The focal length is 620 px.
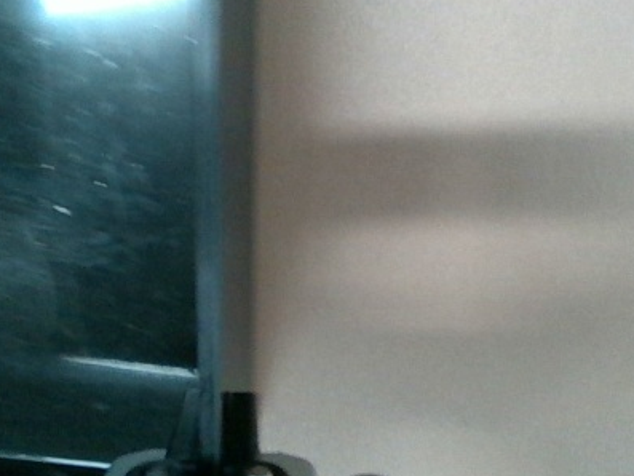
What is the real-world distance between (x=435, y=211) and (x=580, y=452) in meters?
0.107

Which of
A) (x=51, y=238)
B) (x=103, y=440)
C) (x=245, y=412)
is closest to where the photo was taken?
(x=245, y=412)

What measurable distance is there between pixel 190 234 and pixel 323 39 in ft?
0.257

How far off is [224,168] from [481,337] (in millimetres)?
115

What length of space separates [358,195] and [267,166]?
0.033 m

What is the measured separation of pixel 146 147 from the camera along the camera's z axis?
20.0cm

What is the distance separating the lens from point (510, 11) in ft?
0.634

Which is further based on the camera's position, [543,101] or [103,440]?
[103,440]

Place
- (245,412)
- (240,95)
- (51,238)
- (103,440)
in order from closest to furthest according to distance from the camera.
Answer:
(245,412) → (240,95) → (51,238) → (103,440)

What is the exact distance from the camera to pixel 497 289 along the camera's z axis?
0.221 m

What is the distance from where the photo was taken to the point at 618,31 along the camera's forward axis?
19.3 centimetres

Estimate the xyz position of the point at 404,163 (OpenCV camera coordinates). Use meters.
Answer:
(0.029, -0.025, 0.210)

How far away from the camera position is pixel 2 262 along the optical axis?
0.209 m

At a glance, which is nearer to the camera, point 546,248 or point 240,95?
point 240,95

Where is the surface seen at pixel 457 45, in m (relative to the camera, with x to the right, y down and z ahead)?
(0.044, -0.061, 0.197)

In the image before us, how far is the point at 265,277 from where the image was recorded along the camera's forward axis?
0.226 m

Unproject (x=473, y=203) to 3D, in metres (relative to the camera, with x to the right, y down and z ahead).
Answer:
(0.052, -0.012, 0.212)

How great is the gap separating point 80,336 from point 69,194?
5.2 centimetres

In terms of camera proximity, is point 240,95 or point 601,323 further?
point 601,323

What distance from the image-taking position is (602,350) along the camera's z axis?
8.86 inches

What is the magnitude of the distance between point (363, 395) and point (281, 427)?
35 millimetres

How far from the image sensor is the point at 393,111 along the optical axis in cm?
20.5

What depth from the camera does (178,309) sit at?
21.6 cm
